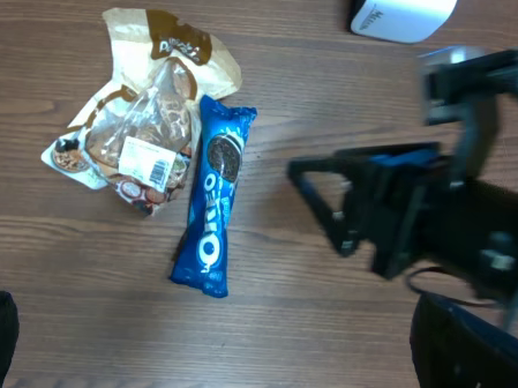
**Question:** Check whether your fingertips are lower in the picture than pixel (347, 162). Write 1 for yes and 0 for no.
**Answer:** 1

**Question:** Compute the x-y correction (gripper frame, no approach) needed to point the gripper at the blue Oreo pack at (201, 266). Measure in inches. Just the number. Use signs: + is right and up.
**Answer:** [-0.3, -6.3]

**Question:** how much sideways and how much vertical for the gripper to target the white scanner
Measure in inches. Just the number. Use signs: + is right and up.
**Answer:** [7.7, 2.6]

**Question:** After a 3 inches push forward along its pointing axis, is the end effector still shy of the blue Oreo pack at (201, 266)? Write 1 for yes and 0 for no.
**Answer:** 1

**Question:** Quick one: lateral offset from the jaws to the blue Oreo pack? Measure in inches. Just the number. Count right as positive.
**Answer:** -0.3

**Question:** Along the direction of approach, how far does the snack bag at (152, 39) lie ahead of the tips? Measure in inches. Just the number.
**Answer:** 13.0

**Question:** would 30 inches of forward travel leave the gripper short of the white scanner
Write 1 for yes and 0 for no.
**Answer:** 0

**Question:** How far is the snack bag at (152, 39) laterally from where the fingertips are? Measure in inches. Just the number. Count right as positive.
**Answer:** -2.3

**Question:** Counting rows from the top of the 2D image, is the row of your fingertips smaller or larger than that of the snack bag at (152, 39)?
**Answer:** larger

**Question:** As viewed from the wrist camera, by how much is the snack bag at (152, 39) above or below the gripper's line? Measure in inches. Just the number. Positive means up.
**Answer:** 1.3

